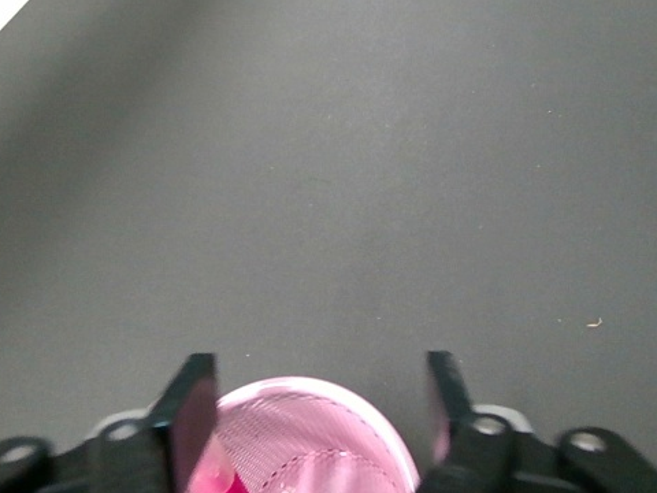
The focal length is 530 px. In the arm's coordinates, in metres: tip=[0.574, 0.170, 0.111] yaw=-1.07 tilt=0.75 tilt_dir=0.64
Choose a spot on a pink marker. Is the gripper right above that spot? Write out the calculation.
Pink marker: at (216, 485)
Spot straight below the gripper: (344, 434)
Offset right in the image: about -0.044 m
Offset up in the image: about -0.017 m
Image right, in the arm's axes = (cos(yaw), sin(yaw)) = (cos(-1.07), sin(-1.07)) = (0.480, -0.877)
Image up, in the arm's axes = (-sin(yaw), cos(yaw)) = (0.877, 0.480)
Move = offset right * image right + offset up * image up = -0.044 * (0.480, -0.877) + (-0.017) * (0.877, 0.480) = (-0.036, 0.030) m
Goal = tip + move = (0.574, 0.170) + (-0.036, 0.030) = (0.538, 0.200) m
Length of the move = sqrt((-0.036)^2 + 0.030^2) = 0.047 m
Lined up (within 0.02 m)? 0.047 >= 0.02, so no
